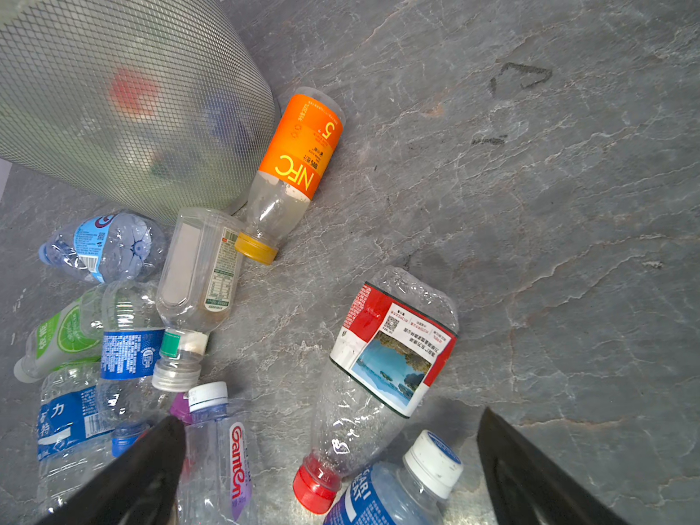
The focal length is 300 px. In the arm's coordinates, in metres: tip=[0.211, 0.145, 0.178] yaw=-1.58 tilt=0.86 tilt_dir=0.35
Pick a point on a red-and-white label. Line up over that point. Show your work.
Red-and-white label: at (394, 345)
Going straight down, the gripper lands at: (398, 397)
Offset right in the picture ≈ 0.000 m
Offset up in the picture ≈ 0.033 m
Picture right, in the arm's axes = (cos(yaw), sin(yaw)) = (cos(-1.58), sin(-1.58)) = (-0.009, -1.000)
Picture up, in the arm's axes = (-sin(yaw), cos(yaw)) = (1.000, -0.009)
Move = offset right × picture right + offset up × picture up = 0.000 × (-0.009, -1.000) + 0.033 × (1.000, -0.009) = (0.033, 0.000) m
New position = tip + move = (0.211, 0.145) + (0.033, 0.000) = (0.244, 0.145) m
Length of the move = √(0.033² + 0.000²) = 0.033 m
Lined up before the move (within 0.02 m)? 0.033 ≥ 0.02, so no
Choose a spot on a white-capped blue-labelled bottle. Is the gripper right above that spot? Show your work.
White-capped blue-labelled bottle: at (388, 504)
Going straight down, the gripper lands at: (398, 397)
Offset right in the picture ≈ -0.009 m
Offset up in the picture ≈ -0.053 m
Picture right, in the arm's axes = (cos(yaw), sin(yaw)) = (cos(-1.58), sin(-1.58)) = (-0.009, -1.000)
Picture up, in the arm's axes = (-sin(yaw), cos(yaw)) = (1.000, -0.009)
Move = offset right × picture right + offset up × picture up = -0.009 × (-0.009, -1.000) + (-0.053) × (1.000, -0.009) = (-0.053, 0.009) m
New position = tip + move = (0.211, 0.145) + (-0.053, 0.009) = (0.158, 0.154) m
Length of the move = √((-0.053)² + 0.009²) = 0.054 m
Lined up (within 0.02 m)? 0.054 ≥ 0.02, so no
